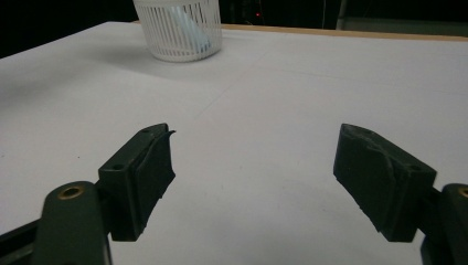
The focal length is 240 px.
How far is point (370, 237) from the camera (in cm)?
14.0
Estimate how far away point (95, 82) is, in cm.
34.0
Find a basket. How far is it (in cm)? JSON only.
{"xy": [179, 27], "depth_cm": 32.6}
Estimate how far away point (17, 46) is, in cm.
66.4
